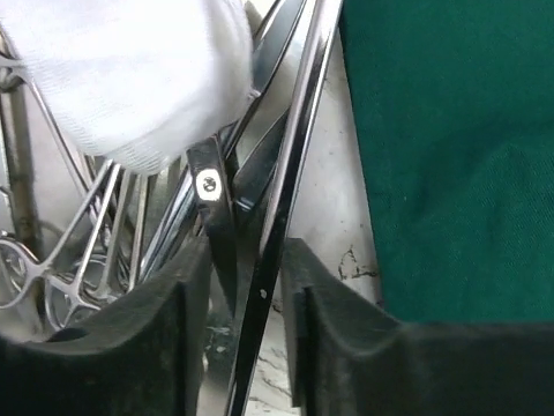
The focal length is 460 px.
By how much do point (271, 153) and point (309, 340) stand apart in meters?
0.082

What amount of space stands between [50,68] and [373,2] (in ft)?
0.293

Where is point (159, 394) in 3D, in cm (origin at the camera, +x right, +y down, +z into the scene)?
(-1.9, 3.0, 7.4)

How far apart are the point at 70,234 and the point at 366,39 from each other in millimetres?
122

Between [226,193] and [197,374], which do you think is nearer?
[197,374]

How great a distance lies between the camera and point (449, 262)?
148mm

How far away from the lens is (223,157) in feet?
0.480

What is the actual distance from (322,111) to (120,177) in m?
0.074

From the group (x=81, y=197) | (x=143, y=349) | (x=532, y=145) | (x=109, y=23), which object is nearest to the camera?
(x=143, y=349)

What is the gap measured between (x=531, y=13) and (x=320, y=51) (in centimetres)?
6.8

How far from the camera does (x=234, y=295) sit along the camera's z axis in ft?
0.520

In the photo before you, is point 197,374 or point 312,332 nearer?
point 312,332

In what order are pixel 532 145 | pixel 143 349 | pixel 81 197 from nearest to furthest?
pixel 143 349 → pixel 532 145 → pixel 81 197

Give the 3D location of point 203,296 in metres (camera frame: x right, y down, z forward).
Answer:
(-0.021, 0.025, 0.128)

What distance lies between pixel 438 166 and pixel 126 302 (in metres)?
0.097

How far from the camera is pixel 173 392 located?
0.278 feet

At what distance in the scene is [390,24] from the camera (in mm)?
128

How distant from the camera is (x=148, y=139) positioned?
0.388ft

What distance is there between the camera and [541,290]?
0.482 ft

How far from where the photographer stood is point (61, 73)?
0.372ft

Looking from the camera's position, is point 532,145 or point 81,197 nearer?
point 532,145

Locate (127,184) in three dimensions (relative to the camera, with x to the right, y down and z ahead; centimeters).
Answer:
(-5.3, -0.8, 15.8)

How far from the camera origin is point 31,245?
0.575 ft
